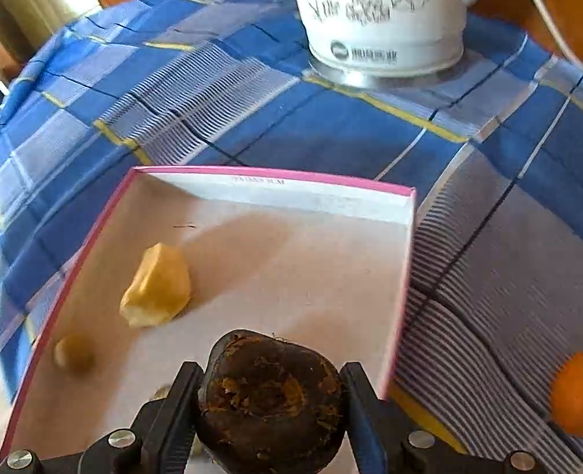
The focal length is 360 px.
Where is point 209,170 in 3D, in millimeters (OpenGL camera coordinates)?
(-50, 41, -211)

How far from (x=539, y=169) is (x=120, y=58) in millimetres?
563

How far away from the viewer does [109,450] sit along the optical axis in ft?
0.206

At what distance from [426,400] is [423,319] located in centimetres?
3.8

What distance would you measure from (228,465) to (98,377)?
13.5 centimetres

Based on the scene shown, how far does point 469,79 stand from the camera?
269 millimetres

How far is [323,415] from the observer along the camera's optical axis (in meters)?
0.092

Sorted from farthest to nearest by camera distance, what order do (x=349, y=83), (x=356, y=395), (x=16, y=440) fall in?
(x=349, y=83) → (x=16, y=440) → (x=356, y=395)

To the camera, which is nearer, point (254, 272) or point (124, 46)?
point (254, 272)

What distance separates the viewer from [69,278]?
189 mm

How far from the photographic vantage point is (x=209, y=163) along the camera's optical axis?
26.4 cm

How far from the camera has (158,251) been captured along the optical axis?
0.620ft

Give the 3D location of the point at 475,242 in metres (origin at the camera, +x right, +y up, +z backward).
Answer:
(0.099, -0.001, -0.175)

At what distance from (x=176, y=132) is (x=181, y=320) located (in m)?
0.171

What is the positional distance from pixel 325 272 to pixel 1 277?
0.287 metres

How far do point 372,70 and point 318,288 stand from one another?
19.2 centimetres

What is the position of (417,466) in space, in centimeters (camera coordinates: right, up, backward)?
(3.0, -5.1, -6.6)

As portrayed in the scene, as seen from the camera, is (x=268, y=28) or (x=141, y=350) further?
(x=268, y=28)

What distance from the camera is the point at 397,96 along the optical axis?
262 mm

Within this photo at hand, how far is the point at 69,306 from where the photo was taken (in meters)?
0.188

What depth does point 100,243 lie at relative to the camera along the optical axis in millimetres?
210

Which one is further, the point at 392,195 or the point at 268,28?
the point at 268,28

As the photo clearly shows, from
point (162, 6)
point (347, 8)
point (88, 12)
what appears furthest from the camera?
point (88, 12)
